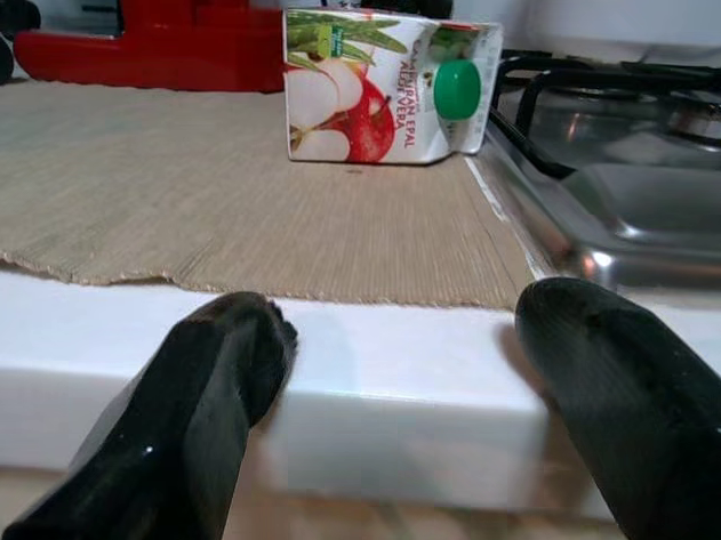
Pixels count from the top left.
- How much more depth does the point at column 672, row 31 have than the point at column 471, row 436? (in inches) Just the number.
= 10.0
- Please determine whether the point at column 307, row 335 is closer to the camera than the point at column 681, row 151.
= yep
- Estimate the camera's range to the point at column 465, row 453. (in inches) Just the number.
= 4.0
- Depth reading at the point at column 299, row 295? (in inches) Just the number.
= 5.0
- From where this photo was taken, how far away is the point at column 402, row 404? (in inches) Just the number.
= 3.9
